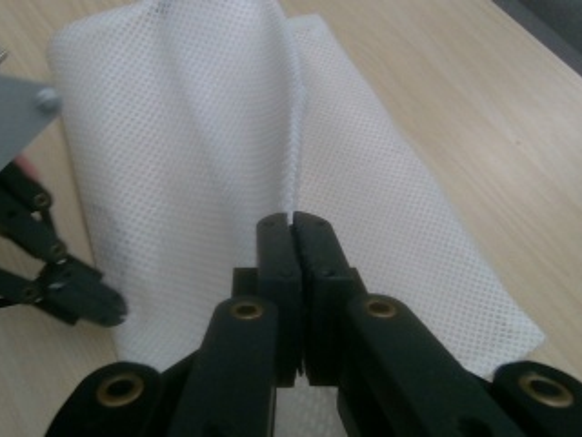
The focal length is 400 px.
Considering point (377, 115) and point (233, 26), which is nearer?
point (233, 26)

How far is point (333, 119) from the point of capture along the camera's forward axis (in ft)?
0.954

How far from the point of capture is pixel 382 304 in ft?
0.239

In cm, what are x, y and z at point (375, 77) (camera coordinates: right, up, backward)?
(6.5, 11.0, -31.4)

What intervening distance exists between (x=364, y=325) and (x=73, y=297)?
145mm

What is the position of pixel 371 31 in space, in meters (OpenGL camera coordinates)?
(0.066, 0.155, -0.335)

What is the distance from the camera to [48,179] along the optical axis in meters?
0.231

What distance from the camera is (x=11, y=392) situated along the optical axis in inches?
7.28

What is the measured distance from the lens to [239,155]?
8.03 inches

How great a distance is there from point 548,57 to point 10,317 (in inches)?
17.58

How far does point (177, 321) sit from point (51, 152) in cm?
14.0

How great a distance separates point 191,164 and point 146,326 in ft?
0.293

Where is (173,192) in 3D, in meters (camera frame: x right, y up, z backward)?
(-0.064, 0.014, -0.212)

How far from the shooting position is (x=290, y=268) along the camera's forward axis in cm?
8.2

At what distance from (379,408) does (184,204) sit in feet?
0.553

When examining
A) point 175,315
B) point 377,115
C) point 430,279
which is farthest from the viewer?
point 377,115

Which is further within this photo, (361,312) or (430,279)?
(430,279)

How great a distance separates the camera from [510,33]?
363 millimetres

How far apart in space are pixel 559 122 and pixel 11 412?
41.4 cm

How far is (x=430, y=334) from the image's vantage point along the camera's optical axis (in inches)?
2.56

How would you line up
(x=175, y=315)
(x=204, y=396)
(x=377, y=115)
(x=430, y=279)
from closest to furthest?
1. (x=204, y=396)
2. (x=175, y=315)
3. (x=430, y=279)
4. (x=377, y=115)

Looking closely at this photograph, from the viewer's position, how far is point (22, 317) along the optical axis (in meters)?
0.197

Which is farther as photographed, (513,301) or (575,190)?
(575,190)
